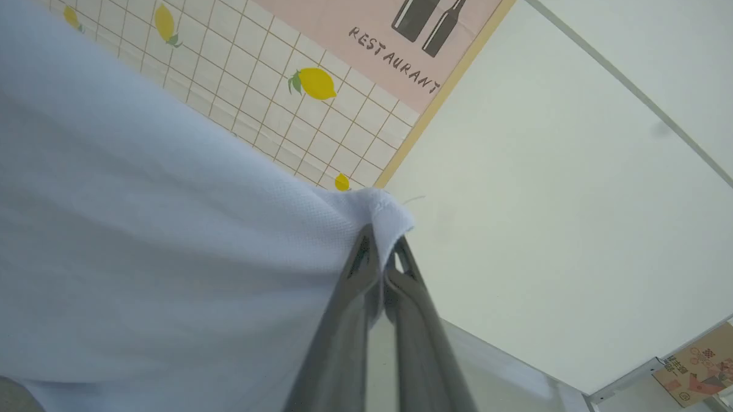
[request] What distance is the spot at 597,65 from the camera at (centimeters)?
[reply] 60.9 centimeters
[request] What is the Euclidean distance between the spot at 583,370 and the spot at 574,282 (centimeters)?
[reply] 44.5 centimeters
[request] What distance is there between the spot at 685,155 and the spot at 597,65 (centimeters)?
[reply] 32.9 centimeters
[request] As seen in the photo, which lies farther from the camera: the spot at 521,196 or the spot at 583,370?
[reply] the spot at 583,370
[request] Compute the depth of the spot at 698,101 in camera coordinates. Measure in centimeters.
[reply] 61.7 centimeters
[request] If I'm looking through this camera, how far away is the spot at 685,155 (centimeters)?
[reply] 67.6 centimeters
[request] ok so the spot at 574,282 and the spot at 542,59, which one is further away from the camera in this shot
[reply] the spot at 574,282
